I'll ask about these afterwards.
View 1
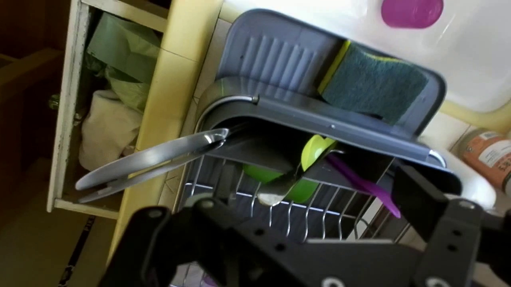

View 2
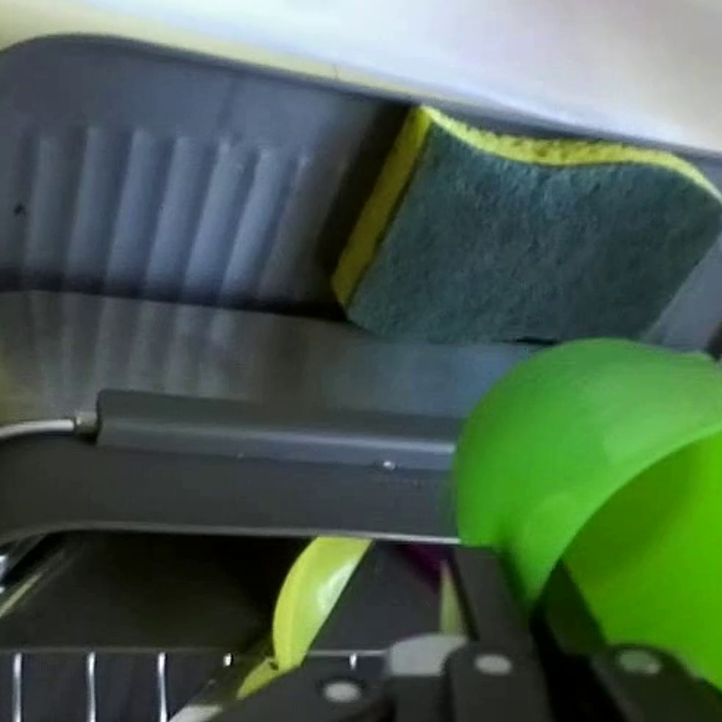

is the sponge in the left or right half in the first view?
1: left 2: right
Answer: 2: right
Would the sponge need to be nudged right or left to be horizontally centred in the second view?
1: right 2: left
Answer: 2: left
